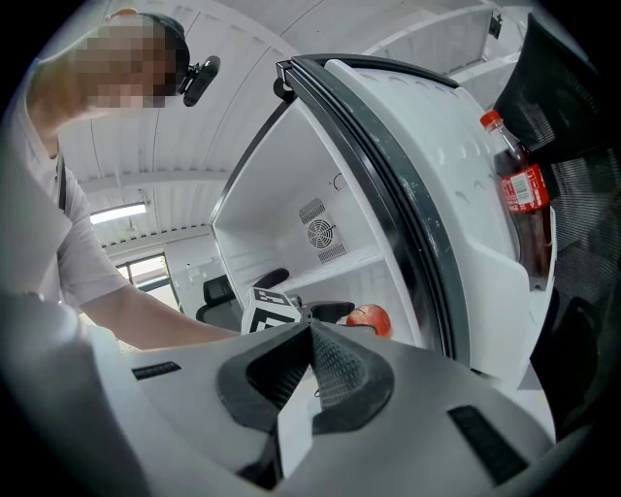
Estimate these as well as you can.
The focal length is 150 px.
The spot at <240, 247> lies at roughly 40.2 centimeters from the camera.
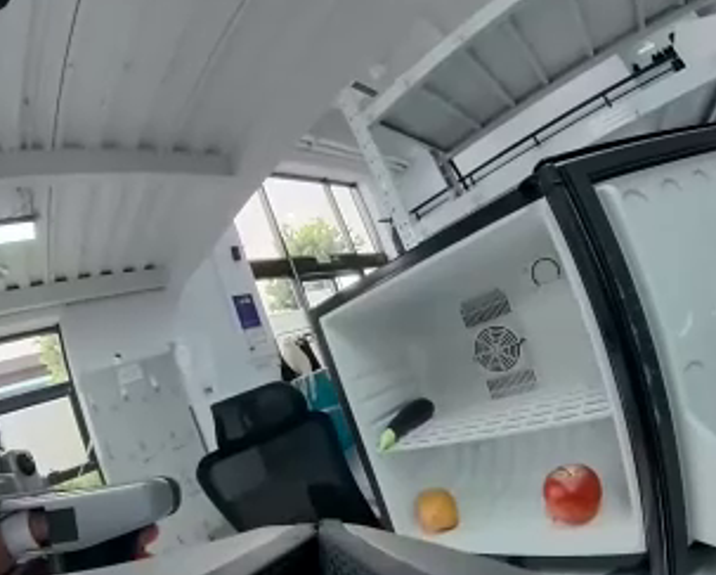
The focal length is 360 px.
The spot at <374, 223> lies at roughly 604.6 centimeters from the camera.
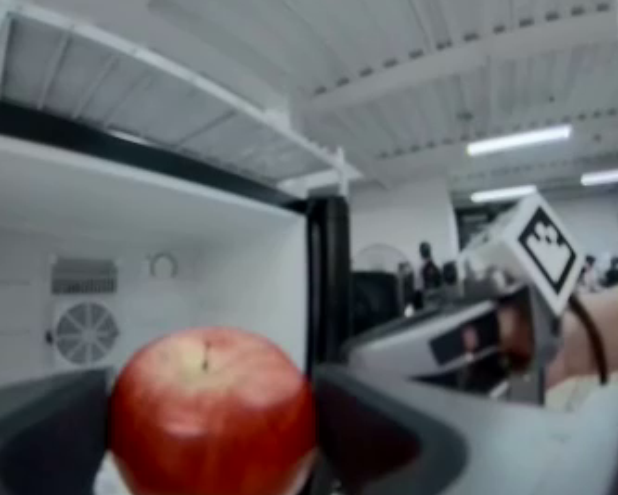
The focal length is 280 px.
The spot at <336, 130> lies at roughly 326.2 centimeters from the camera.
